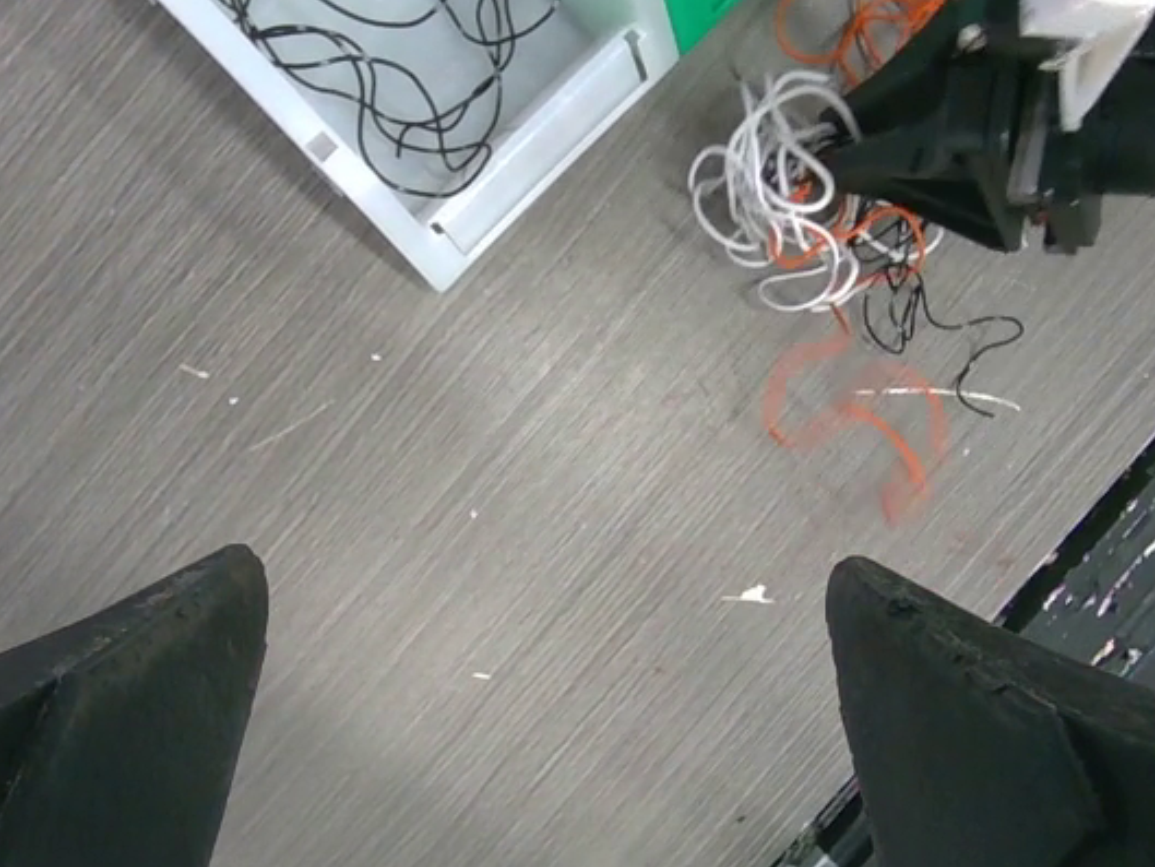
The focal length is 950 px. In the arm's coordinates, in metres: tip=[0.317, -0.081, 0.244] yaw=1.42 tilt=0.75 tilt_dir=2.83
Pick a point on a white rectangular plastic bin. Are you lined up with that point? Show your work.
White rectangular plastic bin: at (594, 55)
Spot straight below the gripper: (463, 419)
Offset right in the image ≈ 0.043 m
Offset up in the image ≈ 0.128 m
Image right, in the arm's axes = (cos(yaw), sin(yaw)) = (cos(1.42), sin(1.42)) = (0.150, 0.989)
Image up, in the arm's axes = (-sin(yaw), cos(yaw)) = (-0.989, 0.150)
Move = offset right * image right + offset up * image up = 0.043 * (0.150, 0.989) + 0.128 * (-0.989, 0.150) = (-0.120, 0.062) m
Target = tip + move = (0.317, -0.081) + (-0.120, 0.062) = (0.197, -0.019) m
Length of the move = sqrt((-0.120)^2 + 0.062^2) = 0.135 m
Lined up (within 0.02 m)? 0.135 >= 0.02, so no
